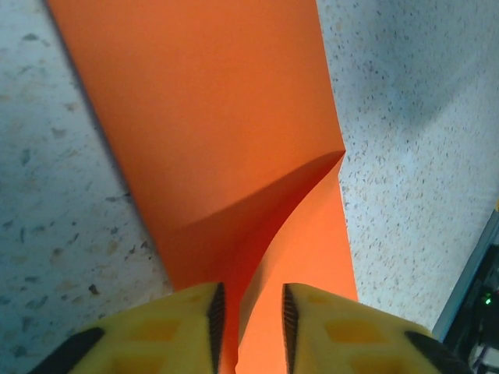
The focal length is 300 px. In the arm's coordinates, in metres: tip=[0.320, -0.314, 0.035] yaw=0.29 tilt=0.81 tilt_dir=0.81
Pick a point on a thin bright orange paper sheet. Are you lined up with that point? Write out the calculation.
Thin bright orange paper sheet: pixel (210, 93)
Where the gripper would land if it went straight down: (214, 277)
Offset right in the picture ~ -0.001 m
Offset up in the picture ~ 0.064 m
Picture right, in the arm's axes = (cos(yaw), sin(yaw)) = (cos(0.29), sin(0.29)) = (0.958, 0.286)
Picture up, in the arm's axes = (-sin(yaw), cos(yaw)) = (-0.286, 0.958)
Move = offset right * picture right + offset up * picture up = -0.001 * (0.958, 0.286) + 0.064 * (-0.286, 0.958) = (-0.019, 0.061) m
Goal = tip + move = (0.320, -0.314) + (-0.019, 0.061) = (0.301, -0.253) m
Distance to move = sqrt((-0.019)**2 + 0.061**2) = 0.064 m
Lined up (within 0.02 m)? 0.064 >= 0.02, so no
